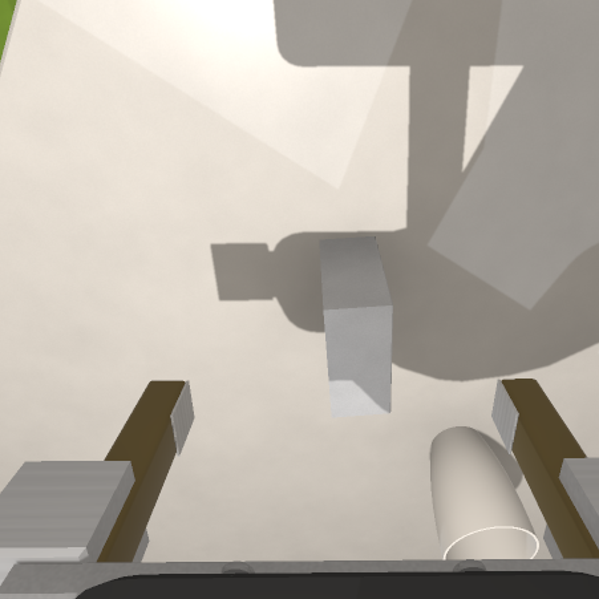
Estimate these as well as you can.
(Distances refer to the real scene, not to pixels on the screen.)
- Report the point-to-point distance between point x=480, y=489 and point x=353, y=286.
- 15.4 cm.
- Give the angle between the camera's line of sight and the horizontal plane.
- 56 degrees.
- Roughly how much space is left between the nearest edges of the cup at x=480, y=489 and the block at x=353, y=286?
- 9.0 cm.
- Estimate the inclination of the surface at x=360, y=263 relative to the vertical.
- 0 degrees.
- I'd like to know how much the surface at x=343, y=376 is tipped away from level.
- 0 degrees.
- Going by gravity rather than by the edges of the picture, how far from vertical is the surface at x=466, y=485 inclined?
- 4 degrees.
